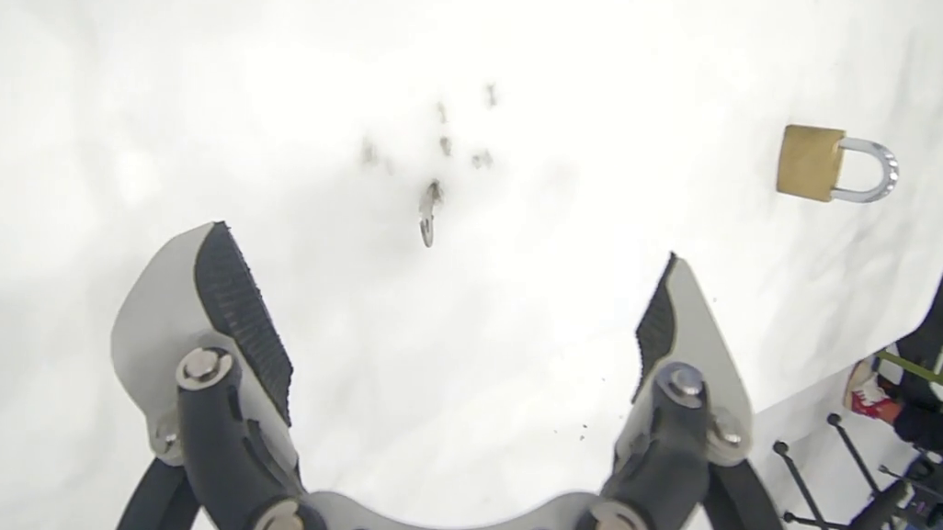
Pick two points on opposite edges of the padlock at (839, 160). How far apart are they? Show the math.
Actual size ≈ 4.0 cm
Edges: (835, 198), (843, 132)
Size in pixels = sqrt((843 - 835)^2 + (198 - 132)^2) = 66 px
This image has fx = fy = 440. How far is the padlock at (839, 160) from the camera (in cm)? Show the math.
Depth = focal length * actual size / size in pixels = 440 * 4.0 / 66 = 26.7 cm
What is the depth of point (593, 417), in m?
0.289
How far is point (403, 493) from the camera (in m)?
0.241
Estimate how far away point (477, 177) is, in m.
0.194
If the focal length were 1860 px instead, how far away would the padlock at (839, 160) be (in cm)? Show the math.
Depth = focal length * actual size / size in pixels = 1860 * 4.0 / 66 = 112.7 cm
